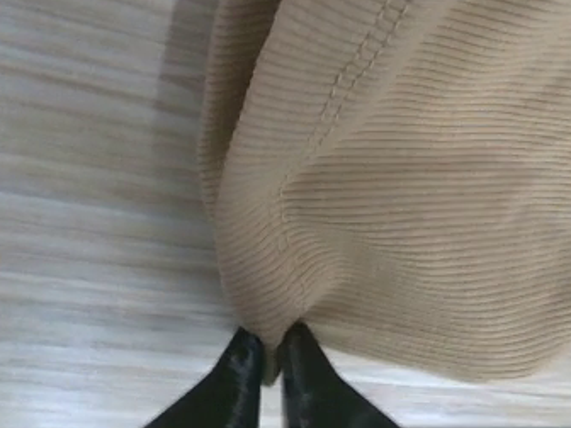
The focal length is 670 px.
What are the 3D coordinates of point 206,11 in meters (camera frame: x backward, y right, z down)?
(-0.113, -0.013, -0.034)

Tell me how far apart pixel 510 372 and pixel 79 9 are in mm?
129

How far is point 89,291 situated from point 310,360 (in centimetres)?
4.9

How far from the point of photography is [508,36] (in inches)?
4.84

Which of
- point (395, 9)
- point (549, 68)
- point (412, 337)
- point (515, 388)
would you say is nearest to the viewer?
point (395, 9)

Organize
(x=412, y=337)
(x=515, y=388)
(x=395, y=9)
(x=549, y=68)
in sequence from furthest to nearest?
1. (x=515, y=388)
2. (x=412, y=337)
3. (x=549, y=68)
4. (x=395, y=9)

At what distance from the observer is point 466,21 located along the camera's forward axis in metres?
0.120

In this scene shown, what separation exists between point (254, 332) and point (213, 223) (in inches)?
0.96

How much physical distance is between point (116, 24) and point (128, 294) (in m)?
0.055

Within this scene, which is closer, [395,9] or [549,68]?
[395,9]

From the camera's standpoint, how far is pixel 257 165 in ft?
0.396

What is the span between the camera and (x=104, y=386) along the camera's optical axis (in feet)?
0.485

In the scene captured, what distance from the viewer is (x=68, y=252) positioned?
12.9 cm

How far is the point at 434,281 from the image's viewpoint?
14.8 centimetres

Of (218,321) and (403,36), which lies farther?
(218,321)

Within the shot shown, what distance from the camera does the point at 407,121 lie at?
12.9 centimetres

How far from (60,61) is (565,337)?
13.4cm

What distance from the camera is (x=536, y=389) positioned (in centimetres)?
18.9

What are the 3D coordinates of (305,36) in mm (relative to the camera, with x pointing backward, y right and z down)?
(-112, 3, -29)

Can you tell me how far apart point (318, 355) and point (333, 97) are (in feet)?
0.149

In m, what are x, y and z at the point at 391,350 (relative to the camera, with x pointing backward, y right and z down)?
(-0.159, 0.025, 0.033)

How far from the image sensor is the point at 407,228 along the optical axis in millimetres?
139
